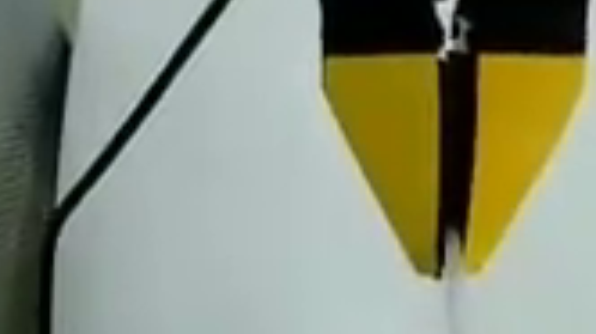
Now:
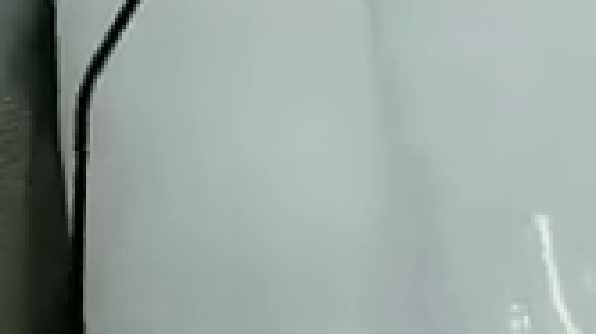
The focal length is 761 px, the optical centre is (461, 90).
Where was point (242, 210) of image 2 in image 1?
[240, 288]
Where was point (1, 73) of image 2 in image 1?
[9, 103]
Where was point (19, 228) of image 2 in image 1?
[5, 272]
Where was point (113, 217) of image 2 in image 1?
[103, 278]
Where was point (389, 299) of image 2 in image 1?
out of view
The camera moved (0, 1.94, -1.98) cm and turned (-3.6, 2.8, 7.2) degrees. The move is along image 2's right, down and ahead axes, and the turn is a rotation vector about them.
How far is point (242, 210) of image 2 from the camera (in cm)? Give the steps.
In image 1: (240, 288)
Lens distortion: too large to triangulate
Estimated depth ~ 27.8 cm
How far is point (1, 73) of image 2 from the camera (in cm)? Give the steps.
In image 1: (9, 103)
Lens distortion: too large to triangulate
Estimated depth ~ 27.6 cm
